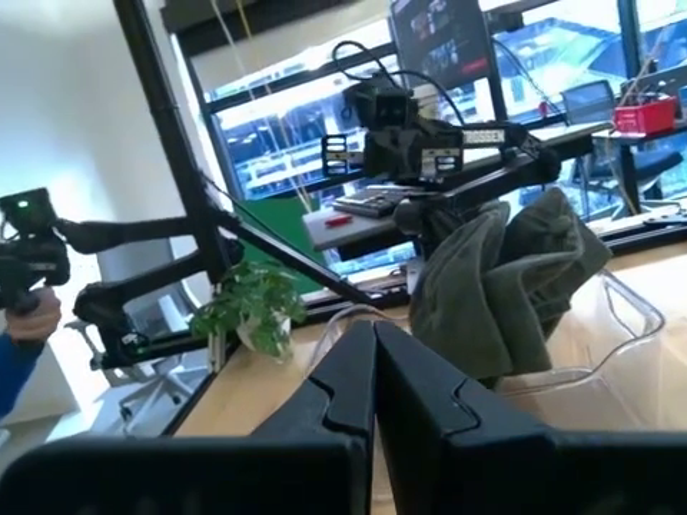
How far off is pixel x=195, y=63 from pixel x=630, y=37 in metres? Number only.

3.28

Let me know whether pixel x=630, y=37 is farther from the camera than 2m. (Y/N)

Y

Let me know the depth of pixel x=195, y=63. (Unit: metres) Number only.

3.59

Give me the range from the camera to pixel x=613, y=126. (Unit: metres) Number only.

2.44

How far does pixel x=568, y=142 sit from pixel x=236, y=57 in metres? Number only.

3.08

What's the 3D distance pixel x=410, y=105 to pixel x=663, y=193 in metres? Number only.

3.48

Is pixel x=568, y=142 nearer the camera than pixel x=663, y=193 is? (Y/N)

Y

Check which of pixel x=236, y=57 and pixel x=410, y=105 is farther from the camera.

pixel x=236, y=57

